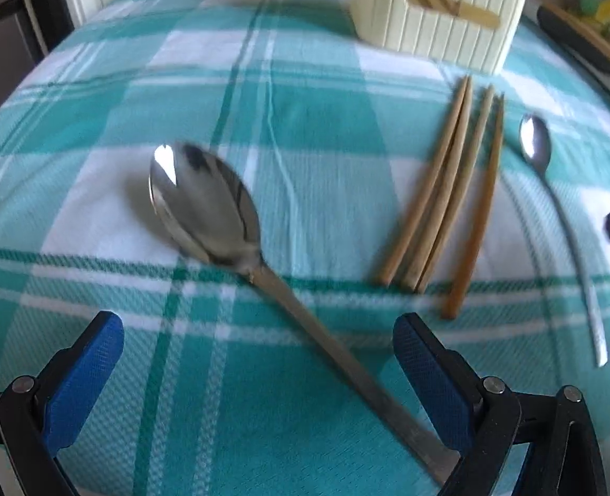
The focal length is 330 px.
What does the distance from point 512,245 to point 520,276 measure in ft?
0.06

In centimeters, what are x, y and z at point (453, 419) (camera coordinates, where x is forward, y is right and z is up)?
(7.1, 4.0, -4.5)

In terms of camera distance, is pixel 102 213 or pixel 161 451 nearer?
pixel 161 451

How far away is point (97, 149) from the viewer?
159 millimetres

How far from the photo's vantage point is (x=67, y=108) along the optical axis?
0.18 m

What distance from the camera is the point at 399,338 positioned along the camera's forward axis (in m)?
0.11

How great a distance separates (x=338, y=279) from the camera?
132mm

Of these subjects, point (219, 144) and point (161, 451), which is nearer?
point (161, 451)

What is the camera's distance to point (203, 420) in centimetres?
9.8

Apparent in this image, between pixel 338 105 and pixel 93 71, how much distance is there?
21.6cm

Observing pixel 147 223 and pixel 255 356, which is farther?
pixel 147 223

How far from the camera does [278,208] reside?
148 millimetres

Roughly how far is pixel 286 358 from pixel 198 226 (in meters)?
0.07

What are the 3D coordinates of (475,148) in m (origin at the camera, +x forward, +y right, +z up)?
(0.182, 0.112, 0.061)

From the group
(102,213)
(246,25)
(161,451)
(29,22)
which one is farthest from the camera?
(29,22)

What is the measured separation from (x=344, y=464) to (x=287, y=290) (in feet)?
0.23

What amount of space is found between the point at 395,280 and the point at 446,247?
0.03 m

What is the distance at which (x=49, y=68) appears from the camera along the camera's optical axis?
0.710 feet

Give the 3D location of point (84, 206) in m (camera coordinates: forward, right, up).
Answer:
(0.138, -0.112, 0.020)

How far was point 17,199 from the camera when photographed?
13.5 cm

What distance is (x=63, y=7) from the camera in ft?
1.35

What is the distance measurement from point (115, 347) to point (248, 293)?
55mm

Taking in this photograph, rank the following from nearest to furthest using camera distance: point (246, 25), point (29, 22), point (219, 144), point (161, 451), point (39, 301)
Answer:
point (161, 451) → point (39, 301) → point (219, 144) → point (246, 25) → point (29, 22)
